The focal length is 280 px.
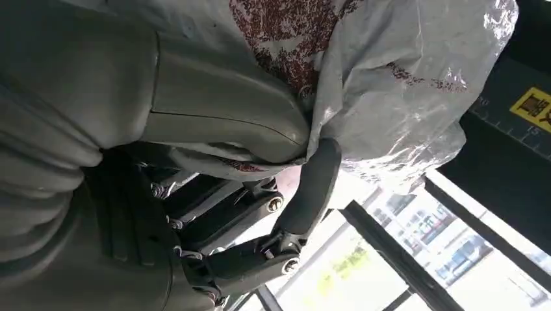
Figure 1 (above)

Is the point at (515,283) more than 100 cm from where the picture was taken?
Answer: yes
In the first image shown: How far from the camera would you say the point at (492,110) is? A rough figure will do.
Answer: roughly 22 cm
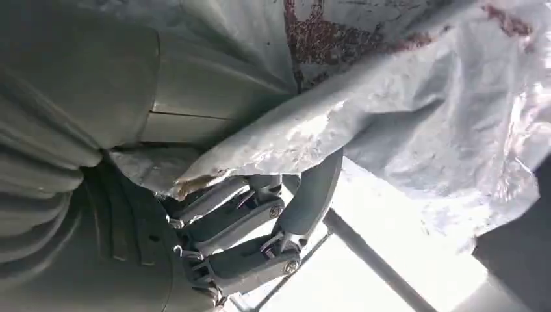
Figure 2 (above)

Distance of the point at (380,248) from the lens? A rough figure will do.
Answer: roughly 267 cm
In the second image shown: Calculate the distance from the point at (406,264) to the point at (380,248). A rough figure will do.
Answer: roughly 25 cm
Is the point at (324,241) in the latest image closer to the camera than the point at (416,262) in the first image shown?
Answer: no
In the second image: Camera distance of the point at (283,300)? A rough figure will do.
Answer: roughly 303 cm
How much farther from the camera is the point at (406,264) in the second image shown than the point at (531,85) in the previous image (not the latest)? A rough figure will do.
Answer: 237 cm
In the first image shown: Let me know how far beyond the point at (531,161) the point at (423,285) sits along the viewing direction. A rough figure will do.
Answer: roughly 217 cm
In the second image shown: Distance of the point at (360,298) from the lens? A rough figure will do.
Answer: roughly 275 cm
